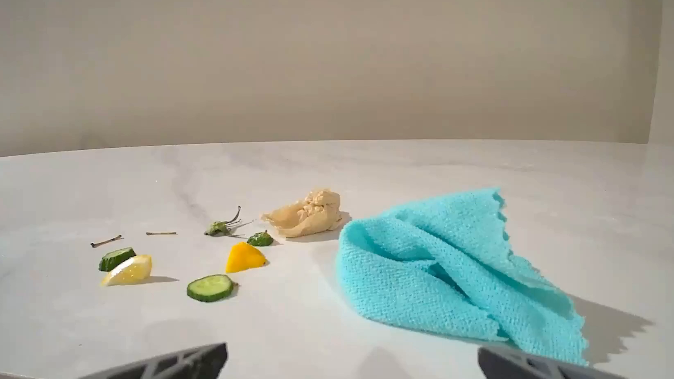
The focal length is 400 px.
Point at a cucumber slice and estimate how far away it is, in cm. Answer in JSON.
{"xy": [212, 287], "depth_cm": 24.8}
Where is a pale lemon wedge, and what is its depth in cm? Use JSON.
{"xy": [136, 267], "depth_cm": 26.0}
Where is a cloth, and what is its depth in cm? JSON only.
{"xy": [430, 265], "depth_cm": 21.5}
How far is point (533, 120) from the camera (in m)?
1.102
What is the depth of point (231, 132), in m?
1.110
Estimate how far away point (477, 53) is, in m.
1.037
